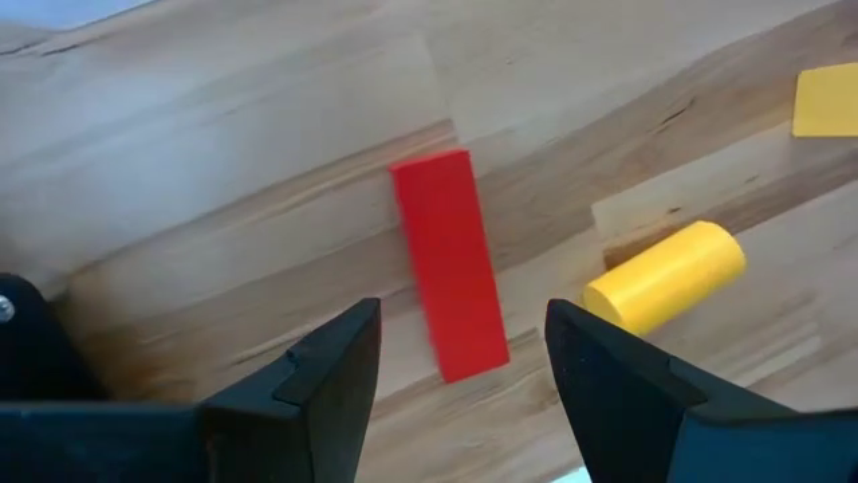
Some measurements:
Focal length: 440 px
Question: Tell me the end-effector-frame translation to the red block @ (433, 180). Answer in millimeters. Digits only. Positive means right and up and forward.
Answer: (-10, 22, 68)

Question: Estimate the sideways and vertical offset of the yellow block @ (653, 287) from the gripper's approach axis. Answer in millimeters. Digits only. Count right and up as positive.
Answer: (81, -21)

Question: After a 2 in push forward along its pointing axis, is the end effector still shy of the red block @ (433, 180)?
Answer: yep

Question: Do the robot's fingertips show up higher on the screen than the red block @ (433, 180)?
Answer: nope

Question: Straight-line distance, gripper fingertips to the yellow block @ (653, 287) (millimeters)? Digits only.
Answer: 105

